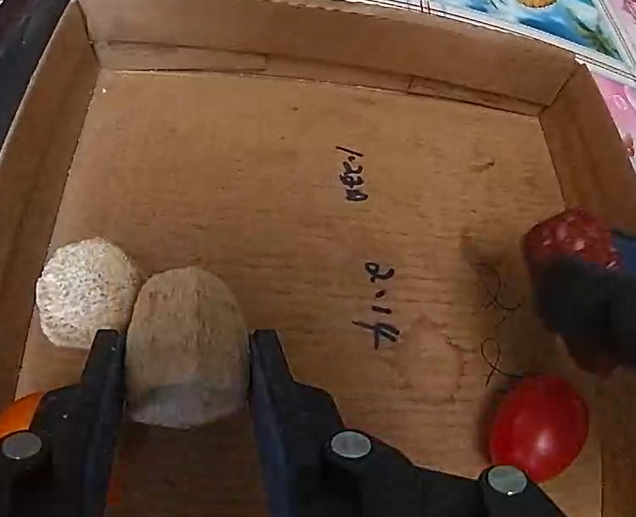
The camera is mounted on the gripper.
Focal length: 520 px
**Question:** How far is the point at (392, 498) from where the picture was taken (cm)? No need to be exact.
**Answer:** 7 cm

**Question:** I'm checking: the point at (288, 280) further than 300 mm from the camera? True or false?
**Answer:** false

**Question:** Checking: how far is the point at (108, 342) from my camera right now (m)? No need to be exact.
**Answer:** 0.11 m

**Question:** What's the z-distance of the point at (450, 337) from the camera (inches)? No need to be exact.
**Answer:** 6 in

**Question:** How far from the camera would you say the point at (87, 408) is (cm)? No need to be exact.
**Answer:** 9 cm

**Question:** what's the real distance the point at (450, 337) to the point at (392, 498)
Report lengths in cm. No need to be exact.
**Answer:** 10 cm

